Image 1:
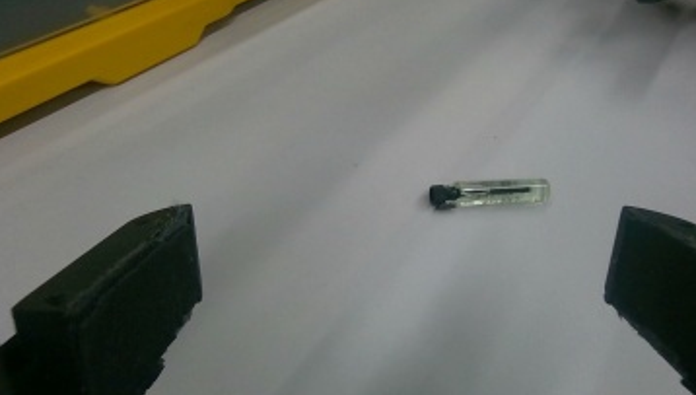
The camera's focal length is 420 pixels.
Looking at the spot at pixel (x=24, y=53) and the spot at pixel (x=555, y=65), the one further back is the spot at pixel (x=555, y=65).
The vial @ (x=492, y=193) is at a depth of 0.17 meters.
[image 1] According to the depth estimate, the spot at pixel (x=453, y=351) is 0.14 meters from the camera.
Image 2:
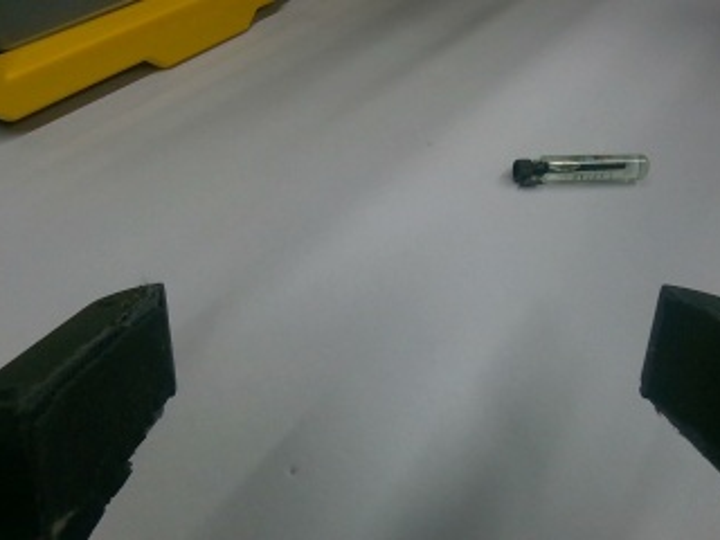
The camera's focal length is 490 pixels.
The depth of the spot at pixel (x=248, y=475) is 0.12 meters.
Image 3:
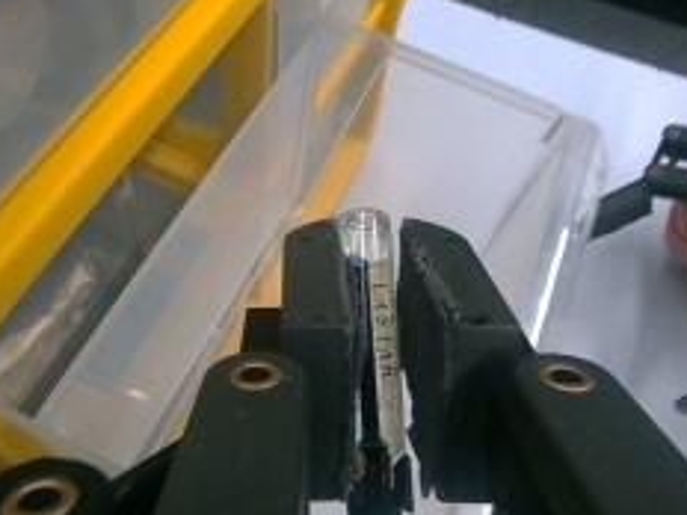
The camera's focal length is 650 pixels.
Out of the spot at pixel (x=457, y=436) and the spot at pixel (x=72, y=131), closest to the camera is the spot at pixel (x=457, y=436).
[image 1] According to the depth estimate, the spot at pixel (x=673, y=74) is 0.25 meters from the camera.
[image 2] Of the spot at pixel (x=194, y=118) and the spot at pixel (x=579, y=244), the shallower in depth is the spot at pixel (x=579, y=244).
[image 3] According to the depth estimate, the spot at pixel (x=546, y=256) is 0.16 meters from the camera.
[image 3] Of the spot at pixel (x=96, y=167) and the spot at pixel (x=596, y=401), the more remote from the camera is the spot at pixel (x=96, y=167).
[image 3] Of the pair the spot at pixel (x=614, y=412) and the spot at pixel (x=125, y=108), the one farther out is the spot at pixel (x=125, y=108).
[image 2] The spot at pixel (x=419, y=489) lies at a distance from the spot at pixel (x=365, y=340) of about 0.04 meters.
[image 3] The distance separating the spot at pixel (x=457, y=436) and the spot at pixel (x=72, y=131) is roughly 0.08 meters.
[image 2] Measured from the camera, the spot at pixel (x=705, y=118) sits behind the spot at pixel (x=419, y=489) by 0.10 meters.
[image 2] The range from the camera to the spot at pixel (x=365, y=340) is 0.15 meters.
